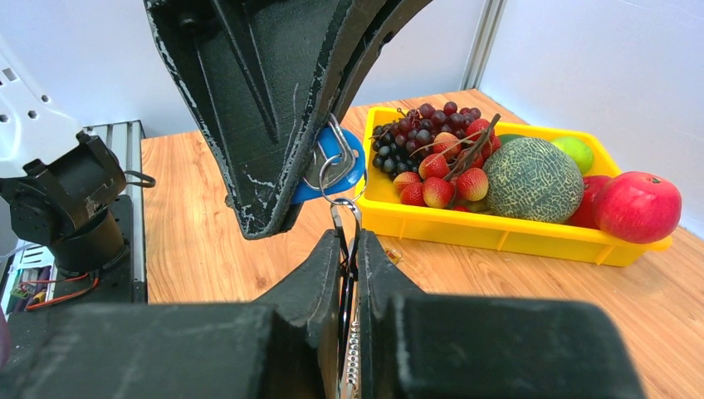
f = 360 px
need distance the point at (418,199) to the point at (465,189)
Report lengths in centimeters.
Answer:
Estimated: 6.0 cm.
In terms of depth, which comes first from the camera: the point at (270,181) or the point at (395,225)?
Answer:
Should be the point at (270,181).
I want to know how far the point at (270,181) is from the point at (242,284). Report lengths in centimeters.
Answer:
I'd say 30.8 cm.
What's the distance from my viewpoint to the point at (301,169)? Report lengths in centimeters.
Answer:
11.7 cm from the camera.
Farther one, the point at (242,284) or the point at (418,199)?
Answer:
The point at (418,199), it's more distant.
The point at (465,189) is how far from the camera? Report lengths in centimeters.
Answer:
Somewhere near 43.4 cm.
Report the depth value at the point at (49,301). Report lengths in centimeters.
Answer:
It's roughly 35.5 cm from the lens.
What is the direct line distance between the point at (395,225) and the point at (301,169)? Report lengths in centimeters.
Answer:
33.5 cm
